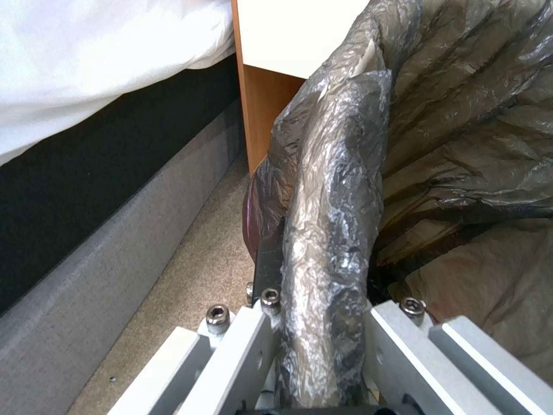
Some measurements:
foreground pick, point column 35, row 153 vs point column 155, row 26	point column 35, row 153
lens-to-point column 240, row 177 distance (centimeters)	61.5
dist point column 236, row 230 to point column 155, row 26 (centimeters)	28.1
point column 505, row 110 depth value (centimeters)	18.2
